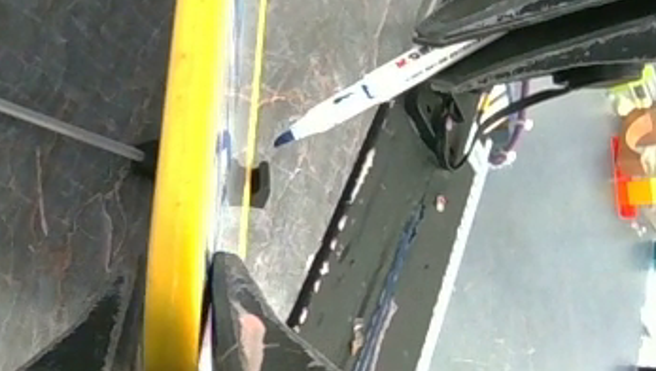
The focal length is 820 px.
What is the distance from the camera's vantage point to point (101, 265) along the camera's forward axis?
0.329 metres

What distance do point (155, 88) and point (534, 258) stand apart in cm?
44.5

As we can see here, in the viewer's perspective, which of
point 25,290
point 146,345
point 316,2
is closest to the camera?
point 146,345

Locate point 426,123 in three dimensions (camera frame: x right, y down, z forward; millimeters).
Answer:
(63, -42, 570)

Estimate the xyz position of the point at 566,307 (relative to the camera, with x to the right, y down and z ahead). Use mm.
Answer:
(205, 108, 771)

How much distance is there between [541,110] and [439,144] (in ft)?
0.746

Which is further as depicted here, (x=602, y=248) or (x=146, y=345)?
(x=602, y=248)

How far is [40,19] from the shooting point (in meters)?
0.314

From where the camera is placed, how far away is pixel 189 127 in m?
0.096

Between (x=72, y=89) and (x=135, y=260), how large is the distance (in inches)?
3.05

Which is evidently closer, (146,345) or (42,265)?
(146,345)

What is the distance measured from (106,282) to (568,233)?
1.818ft

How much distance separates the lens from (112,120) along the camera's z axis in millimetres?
342

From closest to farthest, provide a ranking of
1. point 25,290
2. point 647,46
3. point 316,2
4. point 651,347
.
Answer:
point 647,46, point 25,290, point 316,2, point 651,347

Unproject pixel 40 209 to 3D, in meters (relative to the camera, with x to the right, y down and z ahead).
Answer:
(-0.112, 0.009, 0.306)

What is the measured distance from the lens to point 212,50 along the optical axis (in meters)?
0.098

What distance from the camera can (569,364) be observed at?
76.1cm

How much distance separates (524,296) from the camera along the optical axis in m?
0.692

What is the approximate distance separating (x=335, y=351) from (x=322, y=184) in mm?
94

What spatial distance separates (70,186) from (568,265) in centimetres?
56.6

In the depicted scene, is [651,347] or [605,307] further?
[651,347]

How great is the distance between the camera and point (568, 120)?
82.7 centimetres

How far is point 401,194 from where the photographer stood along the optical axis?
1.786 feet
